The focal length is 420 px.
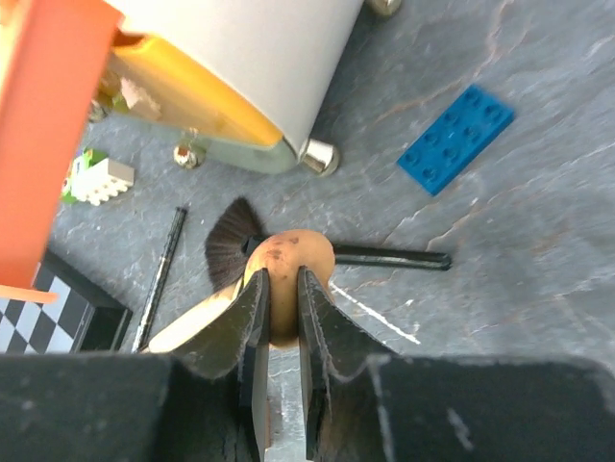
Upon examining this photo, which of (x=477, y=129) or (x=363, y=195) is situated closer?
(x=477, y=129)

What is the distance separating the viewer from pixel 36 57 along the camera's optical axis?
0.130 metres

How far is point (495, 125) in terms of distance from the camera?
0.238 metres

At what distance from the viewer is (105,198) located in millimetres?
438

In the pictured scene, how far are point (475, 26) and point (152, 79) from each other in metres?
0.209

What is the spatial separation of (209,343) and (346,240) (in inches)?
8.06

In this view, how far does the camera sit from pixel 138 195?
41.6cm

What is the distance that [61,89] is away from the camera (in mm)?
138

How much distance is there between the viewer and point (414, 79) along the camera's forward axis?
28.2cm

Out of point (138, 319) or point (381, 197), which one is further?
point (138, 319)

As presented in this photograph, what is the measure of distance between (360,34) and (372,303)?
20.2 centimetres

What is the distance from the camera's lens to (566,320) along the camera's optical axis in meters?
0.206

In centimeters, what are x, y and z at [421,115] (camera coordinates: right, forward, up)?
(7.4, 27.3, 7.5)

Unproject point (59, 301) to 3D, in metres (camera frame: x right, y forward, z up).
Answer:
(-0.235, 0.380, -0.067)

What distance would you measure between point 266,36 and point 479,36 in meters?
0.160

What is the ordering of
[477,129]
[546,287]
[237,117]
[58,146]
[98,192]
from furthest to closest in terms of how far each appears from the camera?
1. [98,192]
2. [477,129]
3. [546,287]
4. [237,117]
5. [58,146]

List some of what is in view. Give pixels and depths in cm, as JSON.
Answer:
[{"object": "black brush", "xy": [232, 252], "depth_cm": 31.3}, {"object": "small peach rounded sponge", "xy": [298, 260], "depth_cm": 13.9}]

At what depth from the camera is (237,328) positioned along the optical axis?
9.0 cm
